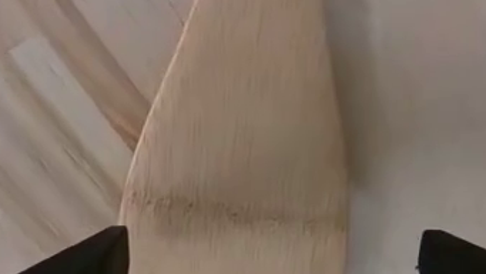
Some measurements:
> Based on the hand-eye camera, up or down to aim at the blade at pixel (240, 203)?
Up
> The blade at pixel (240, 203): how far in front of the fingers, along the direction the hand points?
1 centimeter
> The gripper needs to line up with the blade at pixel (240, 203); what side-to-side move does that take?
Left 1 centimeter
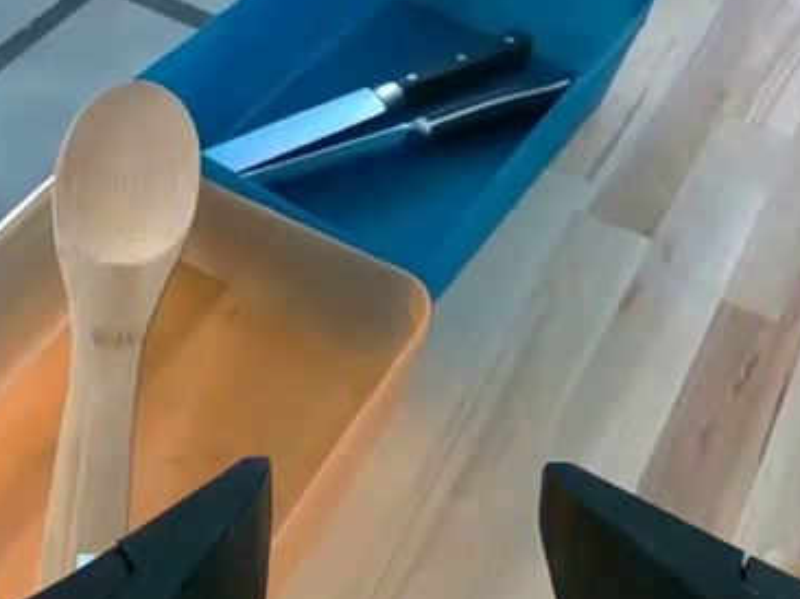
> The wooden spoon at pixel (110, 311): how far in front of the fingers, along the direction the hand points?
19 centimeters
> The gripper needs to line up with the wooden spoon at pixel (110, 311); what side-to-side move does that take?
Left 11 centimeters
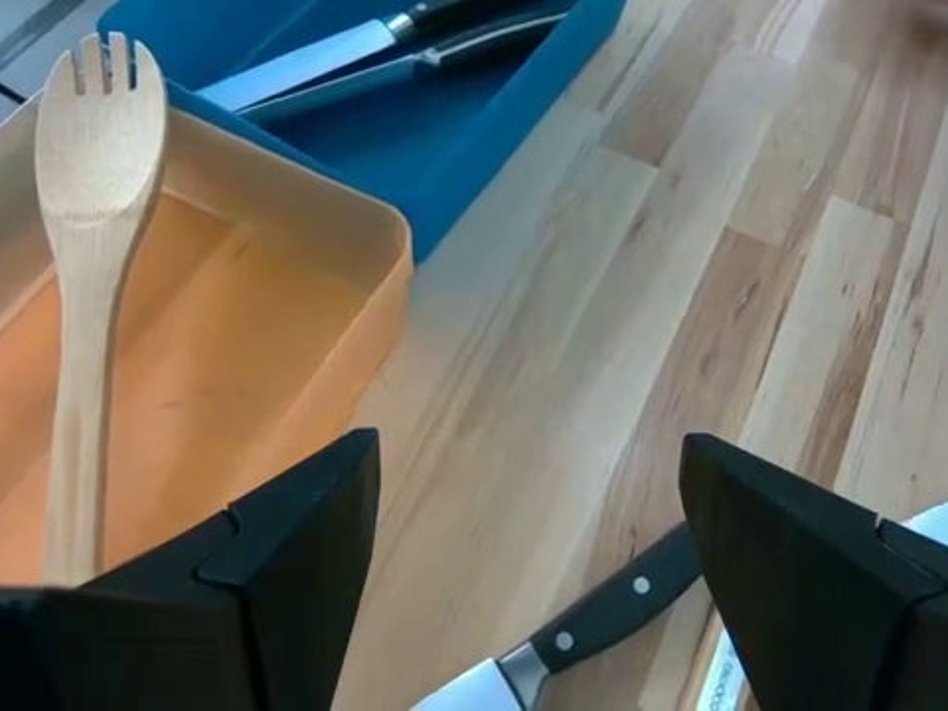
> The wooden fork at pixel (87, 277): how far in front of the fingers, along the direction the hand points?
15 centimeters
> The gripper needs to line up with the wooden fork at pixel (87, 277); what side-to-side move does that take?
Left 17 centimeters
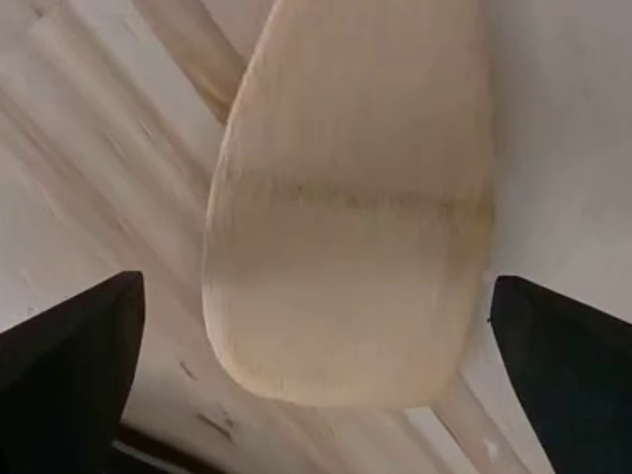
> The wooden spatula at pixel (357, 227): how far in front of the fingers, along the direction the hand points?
1 centimeter
